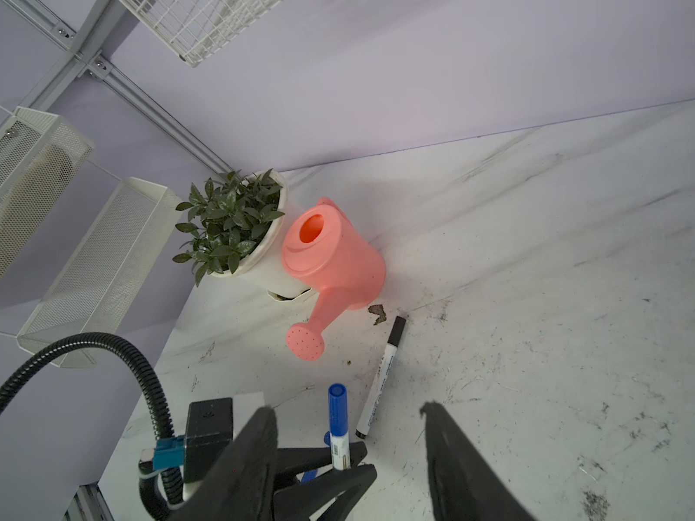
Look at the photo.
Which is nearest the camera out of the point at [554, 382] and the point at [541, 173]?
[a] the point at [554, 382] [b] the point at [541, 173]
[a]
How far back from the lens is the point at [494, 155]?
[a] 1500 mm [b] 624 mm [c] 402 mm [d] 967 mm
[c]
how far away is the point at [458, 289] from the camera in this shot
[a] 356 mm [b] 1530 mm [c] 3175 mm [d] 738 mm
[a]
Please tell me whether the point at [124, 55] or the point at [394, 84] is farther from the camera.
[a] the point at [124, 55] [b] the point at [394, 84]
[a]
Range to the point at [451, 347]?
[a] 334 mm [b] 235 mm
[a]
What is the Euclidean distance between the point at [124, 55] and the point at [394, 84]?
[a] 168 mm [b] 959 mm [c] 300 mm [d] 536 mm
[d]
